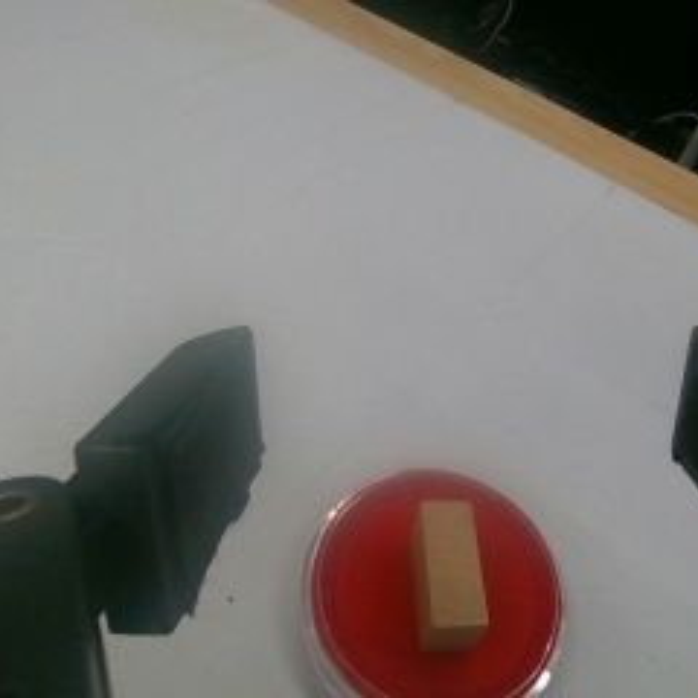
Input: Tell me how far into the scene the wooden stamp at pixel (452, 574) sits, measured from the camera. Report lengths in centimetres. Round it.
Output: 17
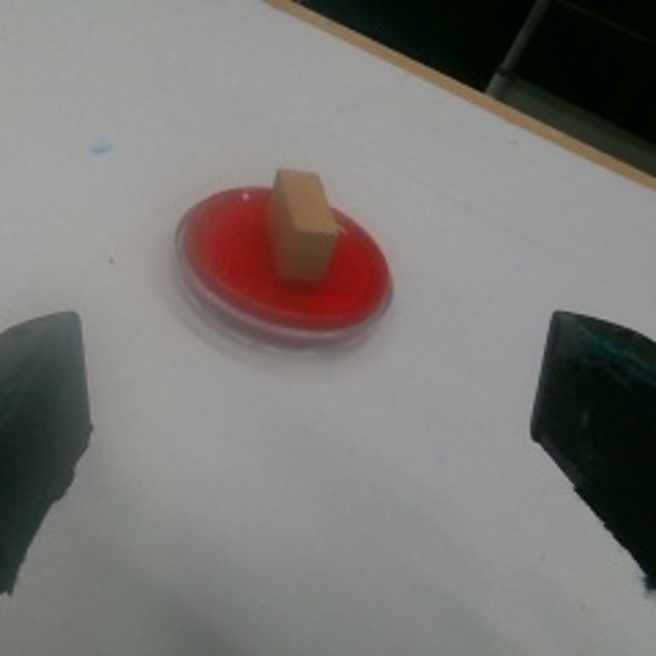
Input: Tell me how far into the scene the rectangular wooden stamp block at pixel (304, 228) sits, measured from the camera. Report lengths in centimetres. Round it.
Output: 18
